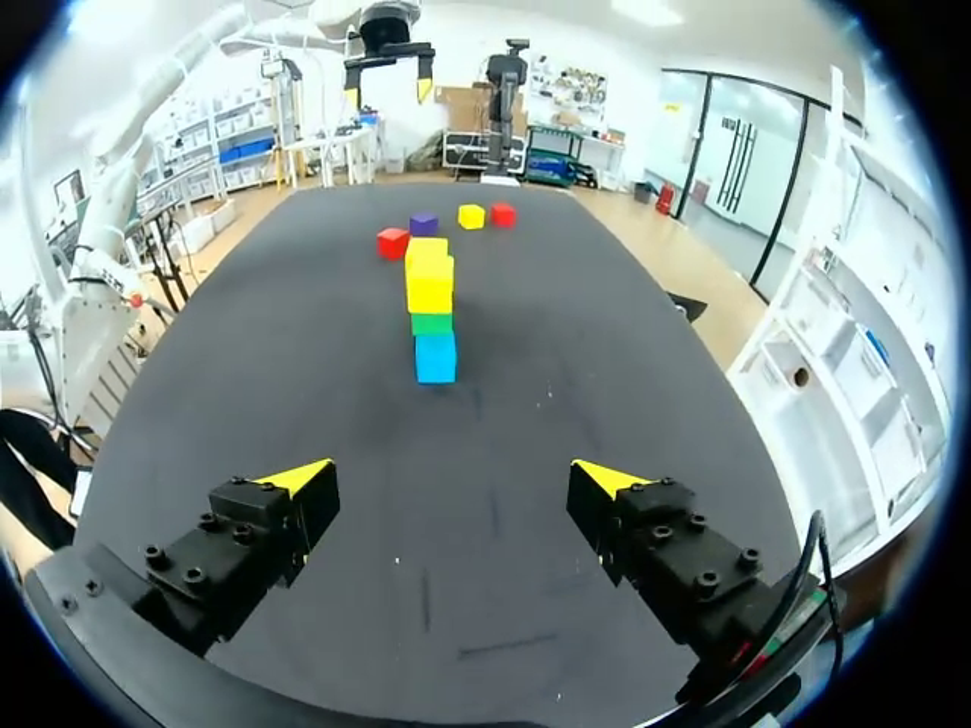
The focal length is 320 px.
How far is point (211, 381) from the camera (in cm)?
23.0
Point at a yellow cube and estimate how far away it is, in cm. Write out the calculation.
Pixel: (430, 273)
Opposite edges: (430, 258), (430, 313)
Apparent span = 313 - 258 = 55 px
True span ≈ 3.8 cm
Depth = focal length * true span / apparent span = 320 * 3.8 / 55 = 22.1 cm
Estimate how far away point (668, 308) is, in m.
0.36
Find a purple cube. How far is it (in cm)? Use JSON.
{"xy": [422, 226], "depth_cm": 42.1}
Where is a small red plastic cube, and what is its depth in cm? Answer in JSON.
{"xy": [504, 213], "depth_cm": 47.7}
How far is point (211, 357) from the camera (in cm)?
25.1
